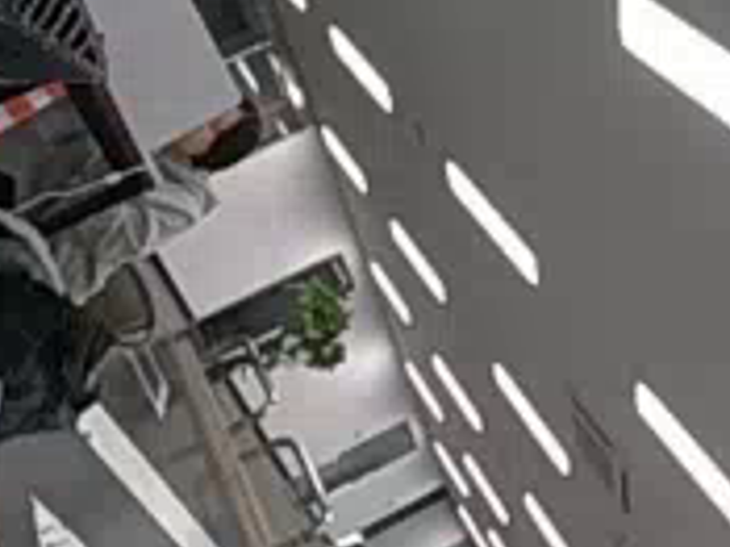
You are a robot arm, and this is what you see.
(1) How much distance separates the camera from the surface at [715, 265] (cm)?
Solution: Estimated at 366.7cm.
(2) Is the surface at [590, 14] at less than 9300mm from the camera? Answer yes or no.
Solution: yes
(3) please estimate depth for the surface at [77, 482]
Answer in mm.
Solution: 3989mm.
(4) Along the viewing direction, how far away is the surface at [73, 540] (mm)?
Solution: About 3488mm from the camera.
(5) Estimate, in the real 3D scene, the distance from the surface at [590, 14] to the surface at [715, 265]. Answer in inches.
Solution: It comes to 46.2in.
